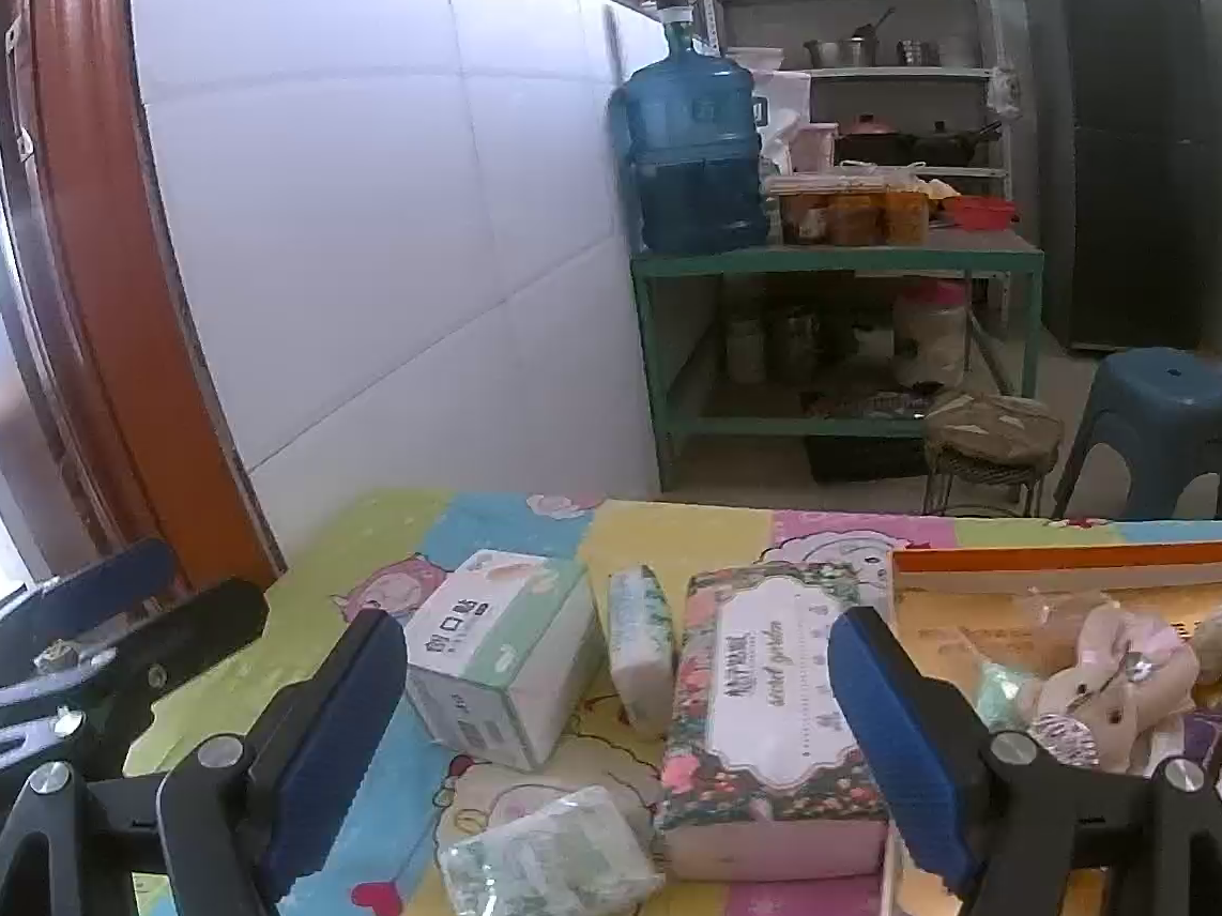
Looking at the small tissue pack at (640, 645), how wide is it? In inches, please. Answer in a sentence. A gripper closing on the small tissue pack at (640, 645) needs an opening of about 1.2 inches.
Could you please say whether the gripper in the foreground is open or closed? The gripper is open, with a wide gap between its fingers.
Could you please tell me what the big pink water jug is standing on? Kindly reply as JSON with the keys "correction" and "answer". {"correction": "The big water jug is blue, not pink.", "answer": "It is standing on a table with a green frame."}
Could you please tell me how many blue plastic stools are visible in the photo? One blue stool
